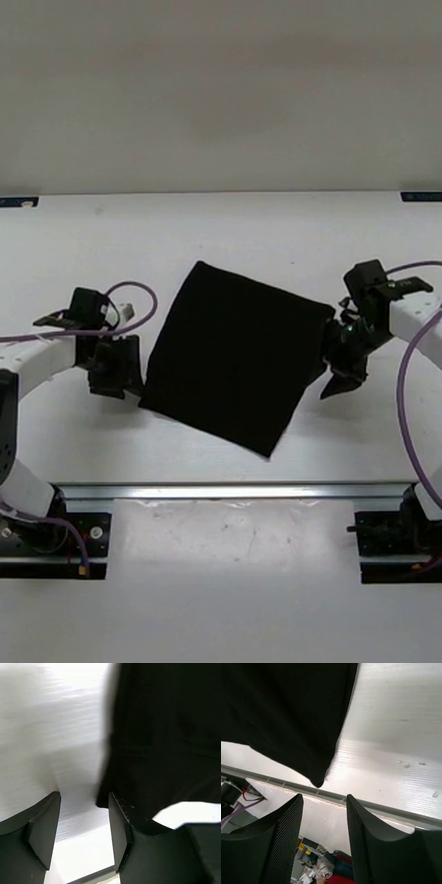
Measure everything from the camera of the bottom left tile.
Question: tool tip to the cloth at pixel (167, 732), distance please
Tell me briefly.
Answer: Right now, the cloth at pixel (167, 732) is 86 millimeters from the gripper tips.

